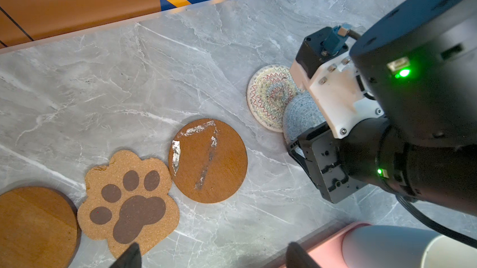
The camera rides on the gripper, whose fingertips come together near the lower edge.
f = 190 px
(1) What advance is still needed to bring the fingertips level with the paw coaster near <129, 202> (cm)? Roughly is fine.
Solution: Something like 12 centimetres.
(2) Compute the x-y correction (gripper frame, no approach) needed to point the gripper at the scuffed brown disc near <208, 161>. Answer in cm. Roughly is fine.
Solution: It's 1 centimetre to the left and 5 centimetres down.
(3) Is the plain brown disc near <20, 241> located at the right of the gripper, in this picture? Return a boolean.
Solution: false
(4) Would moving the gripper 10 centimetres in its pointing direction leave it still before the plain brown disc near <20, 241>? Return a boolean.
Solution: false
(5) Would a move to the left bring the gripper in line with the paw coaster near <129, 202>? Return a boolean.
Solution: true
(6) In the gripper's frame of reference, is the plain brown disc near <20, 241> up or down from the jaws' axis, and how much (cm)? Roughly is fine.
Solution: The TCP, moving up or down in the gripper's frame to center on the plain brown disc near <20, 241>, needs to go 10 centimetres down.
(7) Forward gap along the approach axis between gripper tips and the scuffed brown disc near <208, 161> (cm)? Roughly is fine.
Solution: About 16 centimetres.
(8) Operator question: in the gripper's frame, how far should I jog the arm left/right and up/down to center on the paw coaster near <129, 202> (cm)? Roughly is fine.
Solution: The in-plane displacement from the gripper axis to the paw coaster near <129, 202> amounts to 10 centimetres left and 8 centimetres down.
